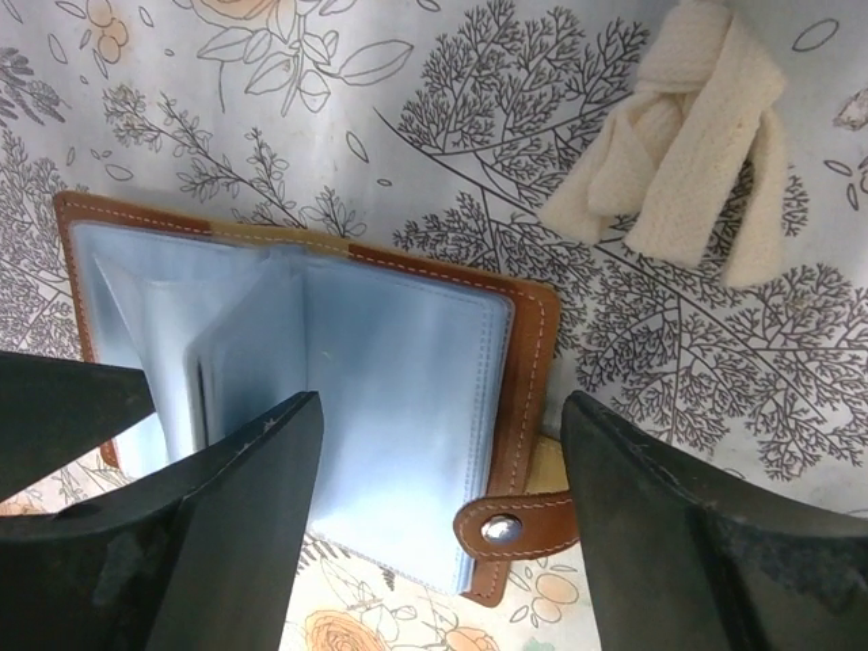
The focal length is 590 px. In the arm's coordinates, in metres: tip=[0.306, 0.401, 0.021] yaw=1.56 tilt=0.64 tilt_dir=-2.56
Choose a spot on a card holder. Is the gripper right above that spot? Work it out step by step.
Card holder: pixel (498, 440)
Going straight down, the gripper lands at: (450, 392)
Gap right in the image ≈ 0.012 m
Gap up in the image ≈ -0.015 m
Image right, in the arm's axes = (cos(yaw), sin(yaw)) = (cos(1.56), sin(1.56)) = (0.011, 1.000)
Image up, in the arm's axes = (-sin(yaw), cos(yaw)) = (-1.000, 0.011)
Move = gap right × image right + gap up × image up = 0.012 × (0.011, 1.000) + (-0.015) × (-1.000, 0.011) = (0.015, 0.012) m
Target = tip + move = (0.306, 0.401) + (0.015, 0.012) = (0.321, 0.413) m
Length of the move = √(0.015² + 0.012²) = 0.019 m
Lined up (within 0.02 m)? 0.019 < 0.02, so yes
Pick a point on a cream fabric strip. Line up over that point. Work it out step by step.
Cream fabric strip: pixel (693, 122)
Going straight down, the gripper lands at: (450, 392)
Gap right in the image ≈ 0.051 m
Gap up in the image ≈ 0.067 m
Image right, in the arm's axes = (cos(yaw), sin(yaw)) = (cos(1.56), sin(1.56)) = (0.011, 1.000)
Image up, in the arm's axes = (-sin(yaw), cos(yaw)) = (-1.000, 0.011)
Move = gap right × image right + gap up × image up = 0.051 × (0.011, 1.000) + 0.067 × (-1.000, 0.011) = (-0.066, 0.052) m
Target = tip + move = (0.306, 0.401) + (-0.066, 0.052) = (0.240, 0.453) m
Length of the move = √((-0.066)² + 0.052²) = 0.084 m
Lined up already (within 0.02 m)? 0.084 ≥ 0.02, so no
